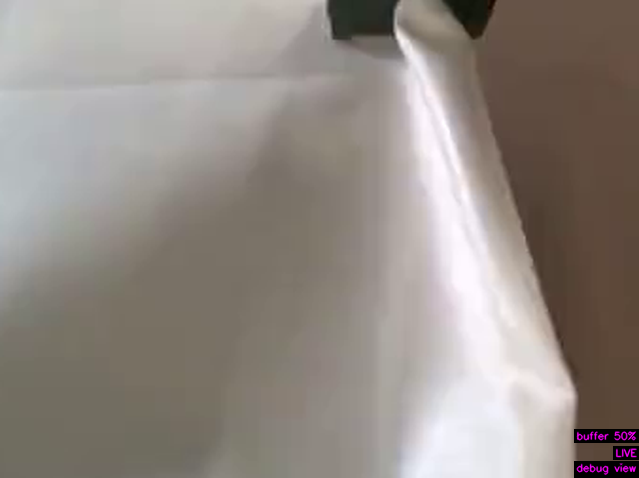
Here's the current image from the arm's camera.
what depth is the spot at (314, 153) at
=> Around 6.9 inches.
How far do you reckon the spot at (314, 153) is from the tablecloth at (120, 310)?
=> About 2.3 inches, straight-line.
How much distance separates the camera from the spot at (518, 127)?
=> The depth is 7.6 inches.
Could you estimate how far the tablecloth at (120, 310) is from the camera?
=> 5.9 inches or so.
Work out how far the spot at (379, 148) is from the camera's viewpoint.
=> It's 6.8 inches away.
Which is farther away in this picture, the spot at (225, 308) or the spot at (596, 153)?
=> I'd go with the spot at (596, 153).
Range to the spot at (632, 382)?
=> I'd estimate 5.8 inches.
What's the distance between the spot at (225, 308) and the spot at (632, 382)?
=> Straight line: 3.3 inches.
